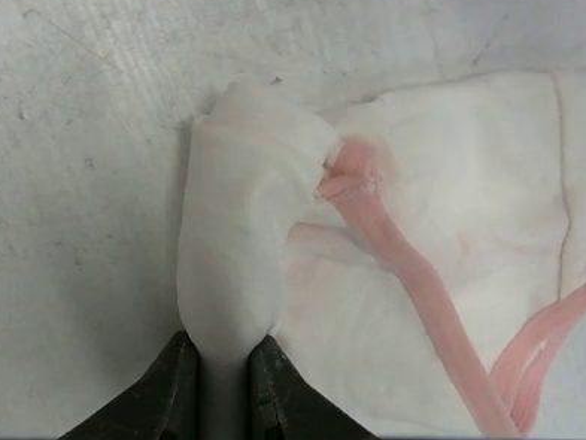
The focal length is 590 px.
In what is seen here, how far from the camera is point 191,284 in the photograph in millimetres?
136

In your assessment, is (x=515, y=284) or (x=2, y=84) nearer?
(x=2, y=84)

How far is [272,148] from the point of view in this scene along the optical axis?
5.52 inches

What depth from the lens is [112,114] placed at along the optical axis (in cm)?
13.4

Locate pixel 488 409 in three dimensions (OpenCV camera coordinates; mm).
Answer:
(60, 59, 186)

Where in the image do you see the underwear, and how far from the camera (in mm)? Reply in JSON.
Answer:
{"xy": [452, 249], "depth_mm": 171}

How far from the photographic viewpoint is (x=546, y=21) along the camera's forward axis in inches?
6.93

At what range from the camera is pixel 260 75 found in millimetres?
146

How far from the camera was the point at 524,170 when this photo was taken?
0.177m

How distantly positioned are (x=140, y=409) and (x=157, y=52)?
8.4 centimetres

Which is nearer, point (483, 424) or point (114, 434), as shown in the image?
point (114, 434)

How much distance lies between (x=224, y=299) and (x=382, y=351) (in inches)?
2.33

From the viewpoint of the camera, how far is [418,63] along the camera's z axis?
16.3cm

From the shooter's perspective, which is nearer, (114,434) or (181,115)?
(114,434)

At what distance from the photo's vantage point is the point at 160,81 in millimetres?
137

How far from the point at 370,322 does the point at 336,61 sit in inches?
2.80

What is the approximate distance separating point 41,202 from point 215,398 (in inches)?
2.39

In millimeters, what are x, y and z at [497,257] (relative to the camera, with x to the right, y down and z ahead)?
(59, 11, 178)
